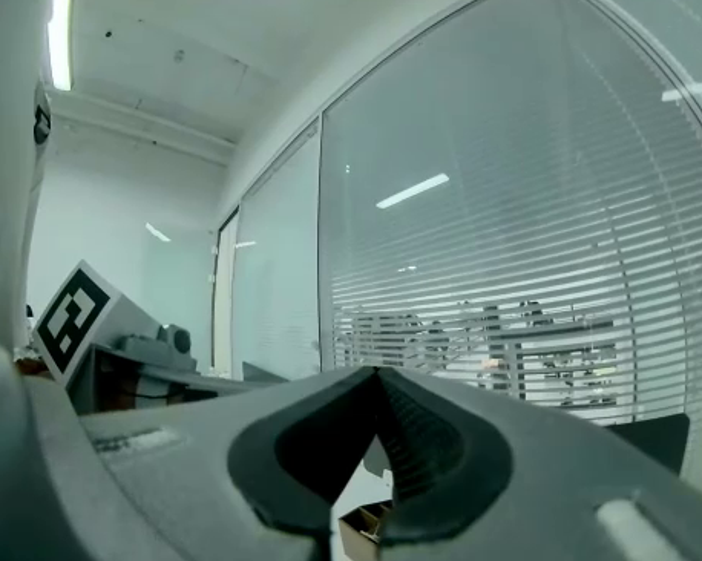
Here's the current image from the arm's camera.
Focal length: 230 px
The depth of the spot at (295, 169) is 1402 millimeters.
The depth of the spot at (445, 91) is 655 millimeters.
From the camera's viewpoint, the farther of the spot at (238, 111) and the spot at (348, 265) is the spot at (238, 111).
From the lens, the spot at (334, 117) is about 1122 millimeters away.
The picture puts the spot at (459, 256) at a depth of 627 millimeters.
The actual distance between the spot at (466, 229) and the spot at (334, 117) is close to 1024 millimeters.
